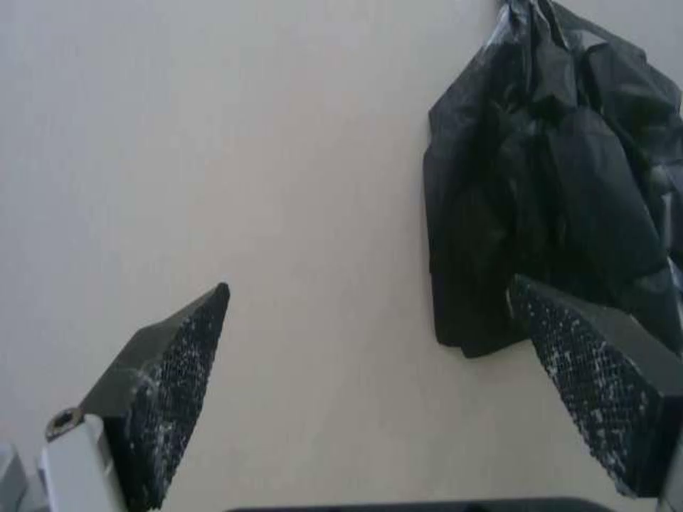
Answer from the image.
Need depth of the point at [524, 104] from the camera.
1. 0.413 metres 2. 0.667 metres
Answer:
1. 0.413 metres
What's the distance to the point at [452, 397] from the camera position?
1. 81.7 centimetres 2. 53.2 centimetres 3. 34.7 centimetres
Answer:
2. 53.2 centimetres
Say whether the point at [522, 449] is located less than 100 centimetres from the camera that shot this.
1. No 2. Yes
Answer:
2. Yes
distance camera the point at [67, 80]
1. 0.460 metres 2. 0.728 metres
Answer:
1. 0.460 metres
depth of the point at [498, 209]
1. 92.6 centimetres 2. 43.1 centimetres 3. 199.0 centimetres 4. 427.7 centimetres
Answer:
2. 43.1 centimetres
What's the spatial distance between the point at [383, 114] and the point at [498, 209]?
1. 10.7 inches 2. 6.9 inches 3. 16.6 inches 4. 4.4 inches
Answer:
2. 6.9 inches
